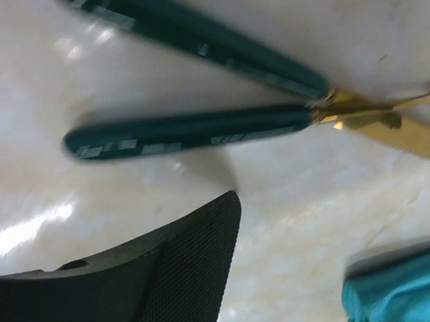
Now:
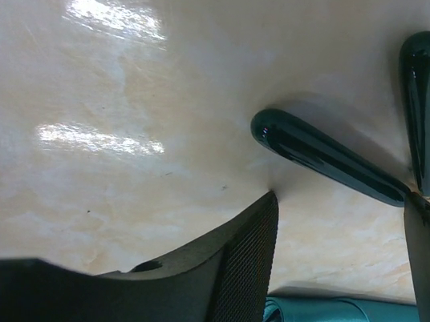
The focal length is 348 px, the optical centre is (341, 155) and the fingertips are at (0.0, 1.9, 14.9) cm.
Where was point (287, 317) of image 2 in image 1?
[363, 293]
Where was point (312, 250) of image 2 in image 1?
[322, 219]
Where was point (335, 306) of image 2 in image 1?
[423, 261]
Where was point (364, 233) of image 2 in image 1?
[352, 175]
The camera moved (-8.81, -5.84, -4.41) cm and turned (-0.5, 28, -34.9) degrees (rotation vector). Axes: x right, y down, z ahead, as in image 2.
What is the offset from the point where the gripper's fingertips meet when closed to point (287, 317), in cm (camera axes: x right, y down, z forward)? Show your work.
In image 1: (363, 293)
Lens distortion: small
With the camera's turn undone = (363, 293) rotated by (0.5, -28, 34.9) degrees = (94, 241)
Parallax in x = 94 - 287 = -193 px
Pixels from centre = 94 - 341 = -247 px
Depth = (focal length * move right - pixels from centre * move ahead) / parallax = (348 * (-8.81) - (-247) * (-4.41)) / (-193) = (-3065.88 - 1089.27) / (-193) = -4155.15 / (-193) = 21.5 cm
Right of the camera ~ -3.4 cm
Down from the camera ~ 10.2 cm
From the fingertips = (right, down, depth) - fingertips = (-3.4, 10.2, 21.5) - (0.0, 1.9, 14.9) = (-3.4, 8.3, 6.6) cm
Is that point where the fingertips would close? no
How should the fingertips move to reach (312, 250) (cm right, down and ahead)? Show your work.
In image 1: (322, 219)
Lens distortion: small
With the camera's turn undone = (322, 219) rotated by (0.5, -28, 34.9) degrees = (101, 144)
Parallax in x = 101 - 312 = -211 px
Pixels from centre = 101 - 341 = -240 px
Depth = (focal length * move right - pixels from centre * move ahead) / parallax = (348 * (-8.81) - (-240) * (-4.41)) / (-211) = (-3065.88 - 1058.4) / (-211) = -4124.28 / (-211) = 19.5 cm
Right of the camera = (x - centre x) * depth / focal length = (312 - 341) * 19.5 / 348 = -1.6 cm
Down from the camera = (y - centre y) * depth / focal length = (250 - 155) * 19.5 / 348 = 5.3 cm
From the fingertips = (right, down, depth) - fingertips = (-1.6, 5.3, 19.5) - (0.0, 1.9, 14.9) = (-1.6, 3.4, 4.6) cm
Is that point where the fingertips would close? no
